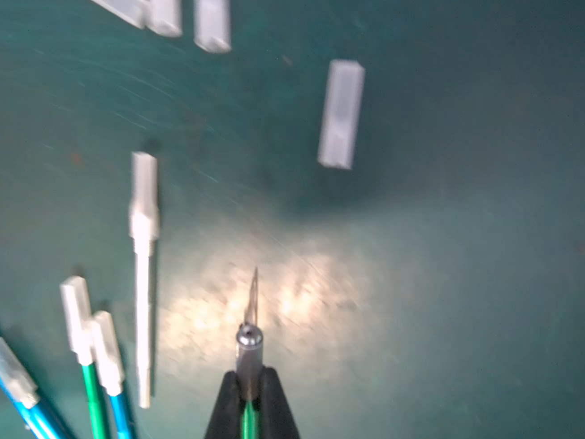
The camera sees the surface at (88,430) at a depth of 7 inches.
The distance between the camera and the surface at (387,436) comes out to 7 inches.
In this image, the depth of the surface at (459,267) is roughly 6 inches.
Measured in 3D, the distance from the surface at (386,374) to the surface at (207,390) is 4 inches.
